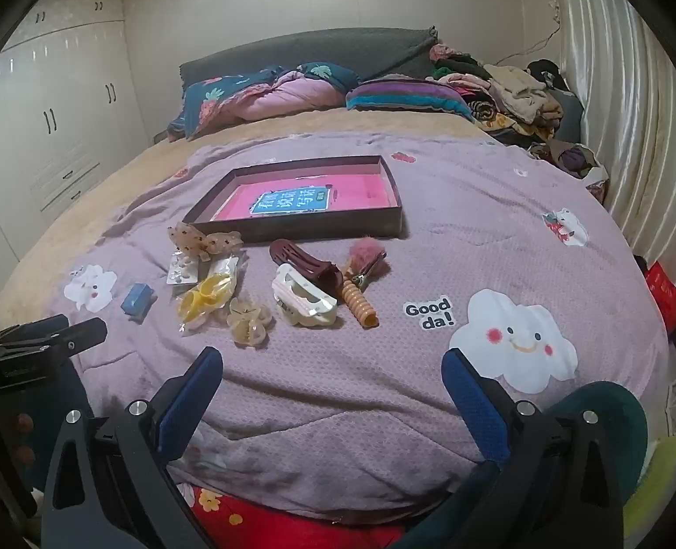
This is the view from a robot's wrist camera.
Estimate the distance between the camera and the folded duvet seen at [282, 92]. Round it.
Approx. 118 cm.
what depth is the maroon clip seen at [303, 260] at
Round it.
Approx. 30 cm.
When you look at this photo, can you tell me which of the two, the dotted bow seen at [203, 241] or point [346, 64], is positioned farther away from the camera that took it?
Point [346, 64].
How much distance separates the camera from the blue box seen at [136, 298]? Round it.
Approx. 26 cm.
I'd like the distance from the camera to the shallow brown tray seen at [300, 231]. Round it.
Approx. 33 cm.
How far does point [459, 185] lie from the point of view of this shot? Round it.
Approx. 43 cm.
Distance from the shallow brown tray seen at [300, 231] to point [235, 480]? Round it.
Approx. 30 cm.
